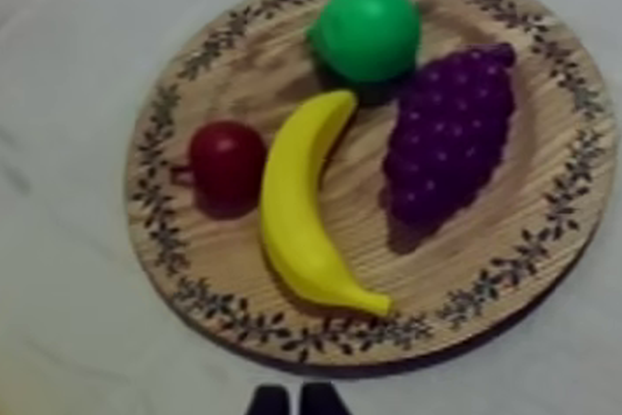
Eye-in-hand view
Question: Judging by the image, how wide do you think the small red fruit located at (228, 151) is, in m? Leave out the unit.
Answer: 0.045

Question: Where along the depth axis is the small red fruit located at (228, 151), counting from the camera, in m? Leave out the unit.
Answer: 0.402

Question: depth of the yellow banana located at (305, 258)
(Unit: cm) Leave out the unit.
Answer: 36.1

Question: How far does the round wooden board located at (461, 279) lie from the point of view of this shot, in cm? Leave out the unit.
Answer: 36.2

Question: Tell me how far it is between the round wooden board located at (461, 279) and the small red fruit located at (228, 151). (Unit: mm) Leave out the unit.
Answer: 156

